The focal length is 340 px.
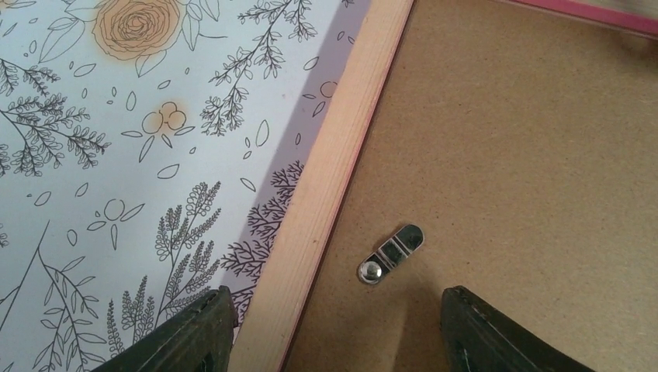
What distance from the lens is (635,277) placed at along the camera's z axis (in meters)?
0.100

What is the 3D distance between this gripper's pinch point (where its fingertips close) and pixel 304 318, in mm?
12

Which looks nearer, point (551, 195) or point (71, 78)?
point (551, 195)

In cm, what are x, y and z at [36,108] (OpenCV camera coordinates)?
(-12.2, -3.2, 13.8)

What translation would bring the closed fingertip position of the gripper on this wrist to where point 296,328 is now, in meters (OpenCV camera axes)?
(-0.012, 0.008, 0.003)

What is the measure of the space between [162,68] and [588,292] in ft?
0.570

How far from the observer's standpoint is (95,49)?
144 millimetres

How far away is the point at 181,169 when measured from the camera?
12.8 centimetres

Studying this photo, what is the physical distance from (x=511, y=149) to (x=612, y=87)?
1.72 inches

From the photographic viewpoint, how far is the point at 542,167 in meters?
0.110

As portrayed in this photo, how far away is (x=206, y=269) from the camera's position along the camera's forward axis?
0.386 feet

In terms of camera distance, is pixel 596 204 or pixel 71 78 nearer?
pixel 596 204

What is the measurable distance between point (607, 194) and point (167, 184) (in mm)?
152

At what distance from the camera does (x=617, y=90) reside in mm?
116

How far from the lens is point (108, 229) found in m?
0.123

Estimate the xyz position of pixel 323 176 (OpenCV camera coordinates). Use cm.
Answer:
(-0.2, -0.3, 10.9)

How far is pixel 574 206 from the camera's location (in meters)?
0.106

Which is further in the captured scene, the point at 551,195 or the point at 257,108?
the point at 257,108

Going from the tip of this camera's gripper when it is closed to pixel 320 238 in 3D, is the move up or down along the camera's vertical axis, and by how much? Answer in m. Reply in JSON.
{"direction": "up", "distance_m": 0.018}

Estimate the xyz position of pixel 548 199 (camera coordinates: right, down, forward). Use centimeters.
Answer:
(7.0, 0.5, 10.7)

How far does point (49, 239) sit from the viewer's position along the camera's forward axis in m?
0.123

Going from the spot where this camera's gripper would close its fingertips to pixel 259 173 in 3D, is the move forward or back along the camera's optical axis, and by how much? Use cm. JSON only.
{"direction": "forward", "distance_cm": 3.1}

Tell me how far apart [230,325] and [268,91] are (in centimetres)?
8.8

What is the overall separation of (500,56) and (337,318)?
0.353 feet
